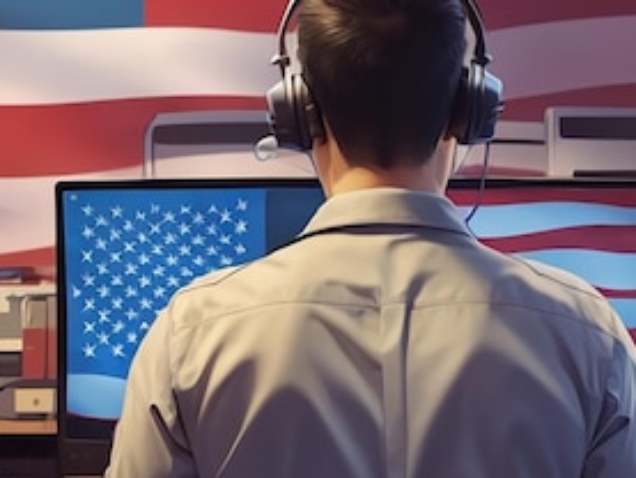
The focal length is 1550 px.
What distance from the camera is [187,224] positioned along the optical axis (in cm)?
212

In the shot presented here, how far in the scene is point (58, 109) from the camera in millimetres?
4526

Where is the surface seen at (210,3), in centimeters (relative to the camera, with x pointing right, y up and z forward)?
(-32, 69, 457)

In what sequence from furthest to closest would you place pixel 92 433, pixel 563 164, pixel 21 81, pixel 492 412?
1. pixel 21 81
2. pixel 563 164
3. pixel 92 433
4. pixel 492 412

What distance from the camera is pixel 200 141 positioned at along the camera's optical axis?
11.4ft

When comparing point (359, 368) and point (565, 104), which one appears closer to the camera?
point (359, 368)

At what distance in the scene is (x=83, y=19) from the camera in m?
4.56

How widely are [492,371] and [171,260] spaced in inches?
32.2

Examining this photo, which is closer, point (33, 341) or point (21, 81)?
point (33, 341)

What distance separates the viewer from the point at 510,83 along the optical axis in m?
4.55

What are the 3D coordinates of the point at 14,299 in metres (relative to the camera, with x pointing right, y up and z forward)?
(-0.69, -0.14, 3.51)

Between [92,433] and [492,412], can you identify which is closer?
[492,412]

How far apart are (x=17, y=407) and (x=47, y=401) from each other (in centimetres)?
37

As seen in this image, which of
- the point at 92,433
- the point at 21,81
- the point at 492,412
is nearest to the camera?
the point at 492,412

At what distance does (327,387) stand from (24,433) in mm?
1866

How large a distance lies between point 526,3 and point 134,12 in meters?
1.15

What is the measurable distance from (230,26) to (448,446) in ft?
10.9

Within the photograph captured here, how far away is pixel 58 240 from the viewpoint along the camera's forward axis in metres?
2.14

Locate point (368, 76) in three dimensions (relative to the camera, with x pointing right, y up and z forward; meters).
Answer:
(0.05, 0.15, 1.48)

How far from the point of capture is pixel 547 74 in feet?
15.0

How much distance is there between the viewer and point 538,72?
458 centimetres

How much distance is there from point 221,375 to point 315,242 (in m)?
0.16

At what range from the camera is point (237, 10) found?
4573 millimetres
